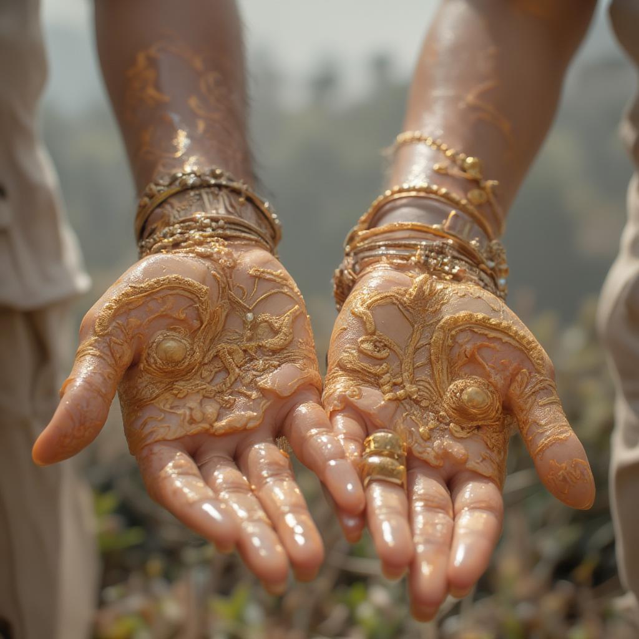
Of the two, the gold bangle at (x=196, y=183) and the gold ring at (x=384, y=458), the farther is the gold bangle.
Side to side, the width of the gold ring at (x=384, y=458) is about 0.022 m.
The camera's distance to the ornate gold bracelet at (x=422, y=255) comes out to 0.620 m.
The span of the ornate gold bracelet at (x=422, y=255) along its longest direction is 0.086 m.
